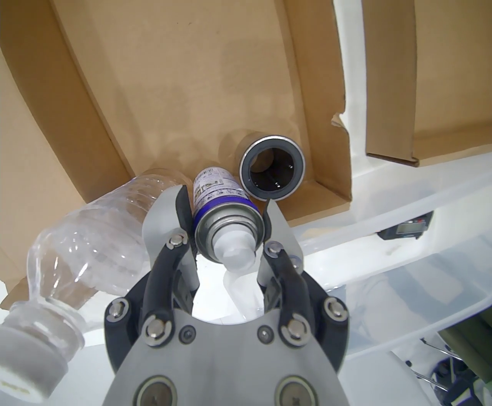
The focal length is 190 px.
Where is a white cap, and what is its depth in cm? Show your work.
Position in the image: (235, 243)
Edge pixels: (233, 272), (234, 224)
Size in the image = √((234 − 233)² + (272 − 224)²) = 48 px
True size ≈ 2.6 cm
Distance = focal length × true size / size in the image = 190 × 2.6 / 48 = 10.3 cm
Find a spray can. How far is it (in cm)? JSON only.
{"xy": [228, 223], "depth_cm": 10.6}
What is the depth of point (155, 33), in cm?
15.5
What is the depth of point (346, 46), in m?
0.167
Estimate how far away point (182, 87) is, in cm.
17.4
